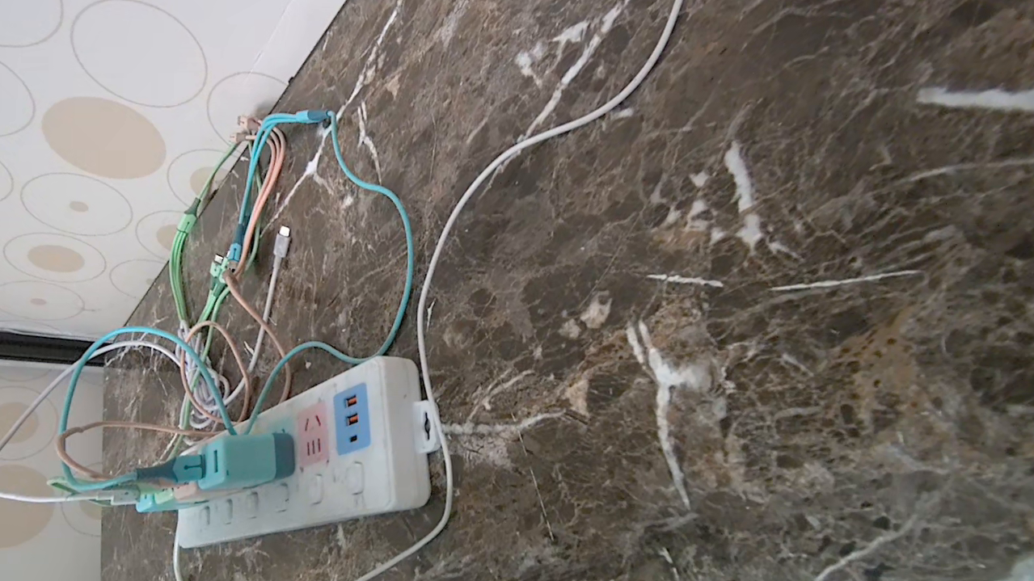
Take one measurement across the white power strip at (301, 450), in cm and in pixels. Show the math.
True size ~ 7.9 cm
Endpoints: (292, 396), (315, 525)
Size in pixels = sqrt((315 - 292)**2 + (525 - 396)**2) = 131 px
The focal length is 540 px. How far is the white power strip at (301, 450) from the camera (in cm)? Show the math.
Distance = focal length * true size / size in pixels = 540 * 7.9 / 131 = 32.6 cm
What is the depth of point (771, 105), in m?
0.20
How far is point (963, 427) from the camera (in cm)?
15.3
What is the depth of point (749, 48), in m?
0.20
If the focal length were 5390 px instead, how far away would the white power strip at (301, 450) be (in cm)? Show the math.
Distance = focal length * true size / size in pixels = 5390 * 7.9 / 131 = 325.0 cm
